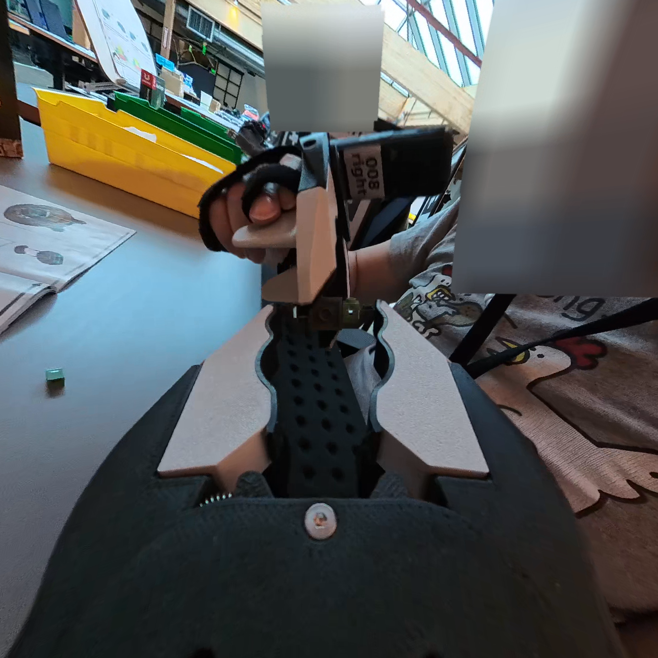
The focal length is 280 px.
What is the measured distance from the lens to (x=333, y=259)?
0.437 ft

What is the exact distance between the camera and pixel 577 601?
0.04 m

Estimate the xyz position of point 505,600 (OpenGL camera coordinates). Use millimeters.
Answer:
(26, -41, -41)

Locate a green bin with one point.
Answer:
[178, 121]

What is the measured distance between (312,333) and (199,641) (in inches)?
12.26

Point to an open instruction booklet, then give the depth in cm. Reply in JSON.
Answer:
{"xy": [46, 242], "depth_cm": 30.1}

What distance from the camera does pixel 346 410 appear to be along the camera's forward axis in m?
0.27

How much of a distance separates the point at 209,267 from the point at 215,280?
38 millimetres

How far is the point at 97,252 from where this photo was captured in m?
0.33

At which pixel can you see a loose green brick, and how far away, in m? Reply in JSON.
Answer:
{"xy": [55, 375], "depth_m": 0.185}

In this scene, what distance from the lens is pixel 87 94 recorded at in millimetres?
1063

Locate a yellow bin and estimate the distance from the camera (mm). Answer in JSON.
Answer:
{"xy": [117, 149], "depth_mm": 471}

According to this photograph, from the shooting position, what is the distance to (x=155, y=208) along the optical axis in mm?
512

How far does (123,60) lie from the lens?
41.29 inches

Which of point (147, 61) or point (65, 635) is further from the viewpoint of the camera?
point (147, 61)

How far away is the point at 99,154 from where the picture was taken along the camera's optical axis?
0.47 meters

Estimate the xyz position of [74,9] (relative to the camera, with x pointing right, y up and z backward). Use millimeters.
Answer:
(-3791, 4763, -4119)

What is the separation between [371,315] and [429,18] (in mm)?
7562

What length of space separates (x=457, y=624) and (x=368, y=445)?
0.21 m

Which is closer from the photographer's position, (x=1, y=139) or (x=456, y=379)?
(x=456, y=379)

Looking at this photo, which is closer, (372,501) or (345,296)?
(372,501)
